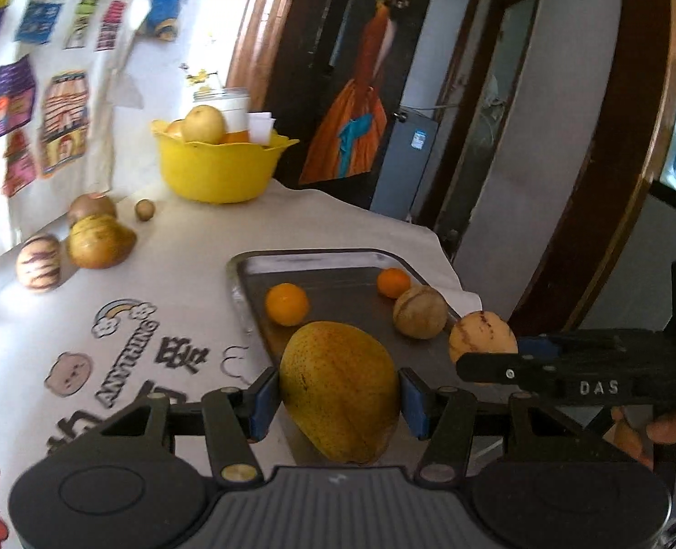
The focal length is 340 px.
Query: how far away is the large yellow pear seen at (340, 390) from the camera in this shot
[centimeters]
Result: 12.3
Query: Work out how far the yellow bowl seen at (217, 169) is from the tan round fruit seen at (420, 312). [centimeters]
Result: 29.2
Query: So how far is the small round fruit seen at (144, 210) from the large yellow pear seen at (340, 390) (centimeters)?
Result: 34.6
